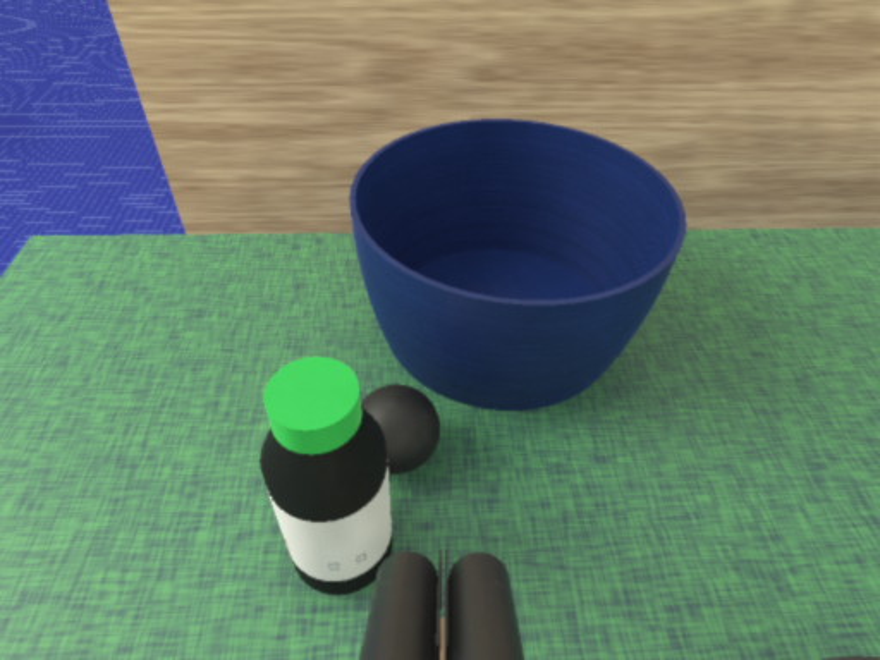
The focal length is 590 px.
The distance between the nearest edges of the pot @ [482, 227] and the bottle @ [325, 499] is 6.1 cm.
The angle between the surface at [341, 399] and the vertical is 90°.
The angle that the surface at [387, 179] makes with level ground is 86°.
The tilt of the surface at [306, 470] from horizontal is 66°.
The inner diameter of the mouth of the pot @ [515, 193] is 16.6 cm.
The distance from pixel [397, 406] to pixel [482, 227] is 18.5 cm.
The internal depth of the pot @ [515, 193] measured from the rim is 8.9 cm.
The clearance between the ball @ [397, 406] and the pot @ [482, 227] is 1.6 cm.
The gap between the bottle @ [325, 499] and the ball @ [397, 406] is 0.9 cm.
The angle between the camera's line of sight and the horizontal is 45°.
